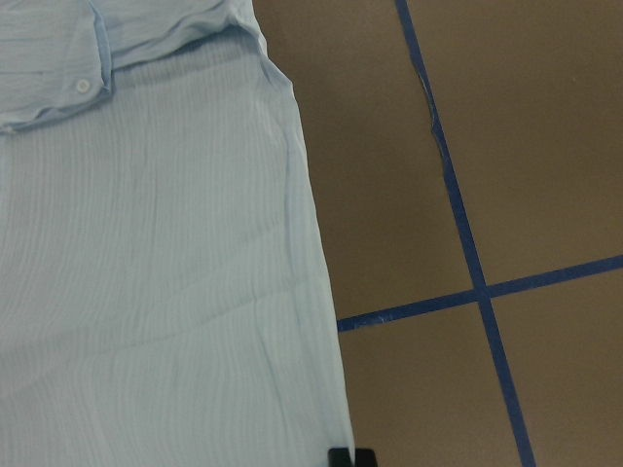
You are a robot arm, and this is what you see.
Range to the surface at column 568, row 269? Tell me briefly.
It's 34.7 centimeters away.

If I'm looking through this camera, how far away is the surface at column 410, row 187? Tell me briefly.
Its depth is about 36.8 centimeters.

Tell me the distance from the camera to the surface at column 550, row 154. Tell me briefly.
Estimated at 36.3 centimeters.

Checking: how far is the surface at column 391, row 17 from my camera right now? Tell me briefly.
39.2 centimeters or so.

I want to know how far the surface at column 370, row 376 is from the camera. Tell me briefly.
34.9 centimeters.

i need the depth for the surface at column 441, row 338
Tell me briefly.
Roughly 34.8 centimeters from the viewpoint.

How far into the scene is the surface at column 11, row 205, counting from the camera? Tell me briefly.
About 38.4 centimeters.

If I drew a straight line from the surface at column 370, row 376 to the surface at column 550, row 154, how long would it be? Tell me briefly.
Roughly 22.9 centimeters.

